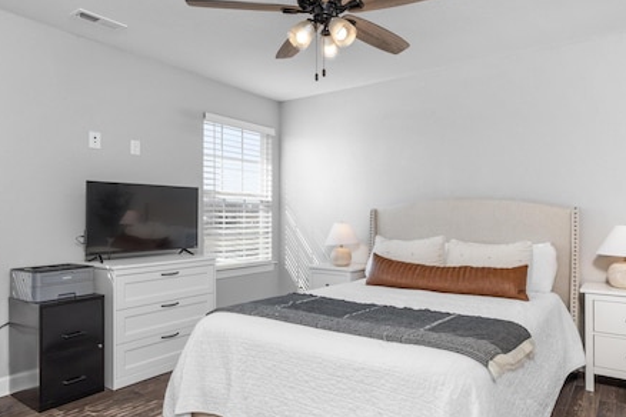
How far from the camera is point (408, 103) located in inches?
168

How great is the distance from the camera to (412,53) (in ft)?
12.0

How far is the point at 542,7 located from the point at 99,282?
3.65 m

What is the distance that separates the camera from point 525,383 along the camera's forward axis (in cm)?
191

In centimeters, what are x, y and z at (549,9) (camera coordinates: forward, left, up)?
(277, -158, 133)

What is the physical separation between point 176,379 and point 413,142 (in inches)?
118

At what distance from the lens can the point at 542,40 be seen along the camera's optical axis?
3288 mm

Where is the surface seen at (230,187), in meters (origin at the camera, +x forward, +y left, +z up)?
(4.78, 0.86, 0.22)

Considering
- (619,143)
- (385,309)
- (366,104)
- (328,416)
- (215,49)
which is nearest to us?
(328,416)

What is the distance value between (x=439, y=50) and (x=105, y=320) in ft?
11.0

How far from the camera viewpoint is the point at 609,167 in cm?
316

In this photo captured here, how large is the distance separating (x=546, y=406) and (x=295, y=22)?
2.87 m

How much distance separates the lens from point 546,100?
345 centimetres

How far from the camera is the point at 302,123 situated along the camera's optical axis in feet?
16.8

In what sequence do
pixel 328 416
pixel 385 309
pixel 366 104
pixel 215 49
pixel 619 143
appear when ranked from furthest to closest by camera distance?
pixel 366 104 > pixel 215 49 > pixel 619 143 > pixel 385 309 > pixel 328 416

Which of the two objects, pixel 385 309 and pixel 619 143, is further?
pixel 619 143

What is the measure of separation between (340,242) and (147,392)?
2084 mm

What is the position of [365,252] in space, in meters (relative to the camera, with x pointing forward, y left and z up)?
(4.57, -0.57, -0.47)

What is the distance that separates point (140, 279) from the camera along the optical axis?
3381mm

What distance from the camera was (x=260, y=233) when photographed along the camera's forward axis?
512cm

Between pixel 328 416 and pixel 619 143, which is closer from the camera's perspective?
pixel 328 416

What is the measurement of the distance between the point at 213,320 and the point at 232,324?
0.14 m

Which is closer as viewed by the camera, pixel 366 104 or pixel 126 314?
pixel 126 314
